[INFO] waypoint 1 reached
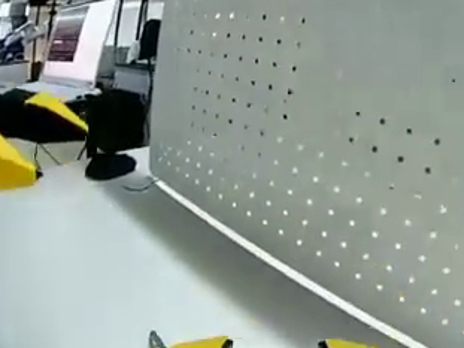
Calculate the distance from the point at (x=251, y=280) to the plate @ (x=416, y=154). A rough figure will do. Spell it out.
Twenty-two centimetres
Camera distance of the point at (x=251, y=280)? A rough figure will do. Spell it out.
Thirty-four centimetres
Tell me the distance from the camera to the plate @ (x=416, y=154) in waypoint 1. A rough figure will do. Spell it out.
Twenty-three centimetres
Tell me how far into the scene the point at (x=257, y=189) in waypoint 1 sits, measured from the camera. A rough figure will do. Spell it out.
Thirty-seven centimetres
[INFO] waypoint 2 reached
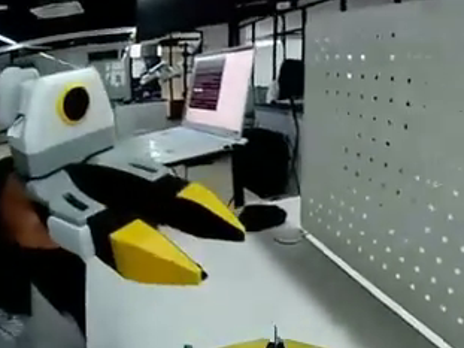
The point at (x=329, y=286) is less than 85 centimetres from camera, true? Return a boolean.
True
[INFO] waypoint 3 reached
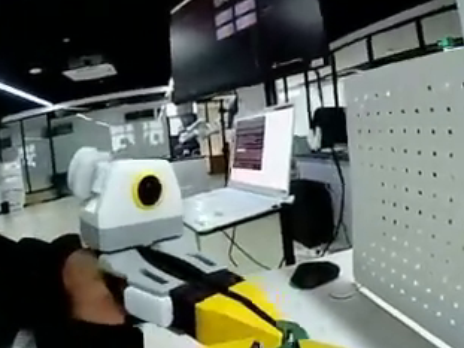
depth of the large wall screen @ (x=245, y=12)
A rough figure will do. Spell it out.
Seventy-four centimetres
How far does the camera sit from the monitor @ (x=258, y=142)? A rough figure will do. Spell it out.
Ninety-one centimetres
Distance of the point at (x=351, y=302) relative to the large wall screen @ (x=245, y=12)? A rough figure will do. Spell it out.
Seventy centimetres
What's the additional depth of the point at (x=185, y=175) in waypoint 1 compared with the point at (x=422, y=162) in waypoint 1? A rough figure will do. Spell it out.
Twenty-four centimetres
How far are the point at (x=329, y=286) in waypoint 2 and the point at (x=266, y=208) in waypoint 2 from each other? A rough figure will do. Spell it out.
Twenty-five centimetres
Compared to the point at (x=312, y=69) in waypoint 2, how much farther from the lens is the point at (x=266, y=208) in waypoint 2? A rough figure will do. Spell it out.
Seventeen centimetres
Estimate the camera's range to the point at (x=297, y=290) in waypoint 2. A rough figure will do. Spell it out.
Forty centimetres
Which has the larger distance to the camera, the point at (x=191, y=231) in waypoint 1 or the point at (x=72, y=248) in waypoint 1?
The point at (x=191, y=231) in waypoint 1
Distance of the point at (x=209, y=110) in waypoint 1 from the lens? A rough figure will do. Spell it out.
Forty centimetres
